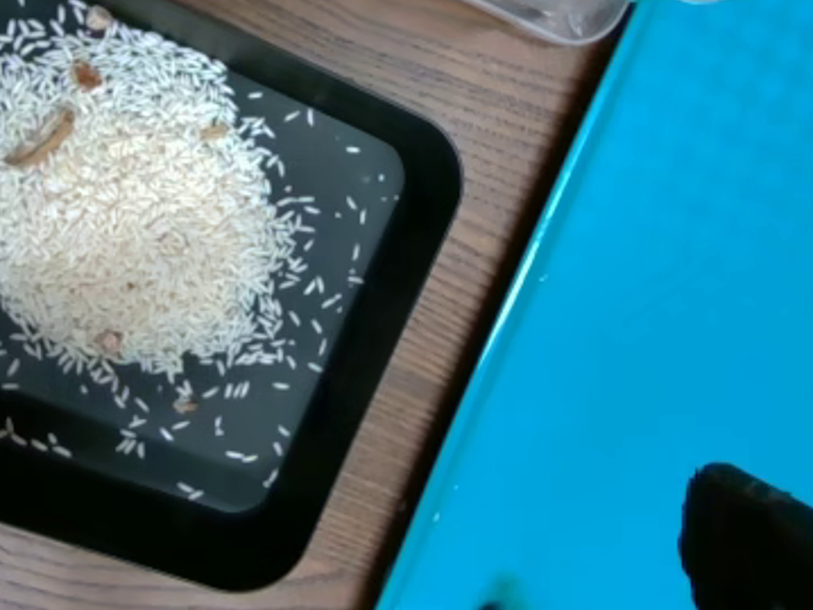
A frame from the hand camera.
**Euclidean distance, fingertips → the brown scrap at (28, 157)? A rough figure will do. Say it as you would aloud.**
Twenty-two centimetres.

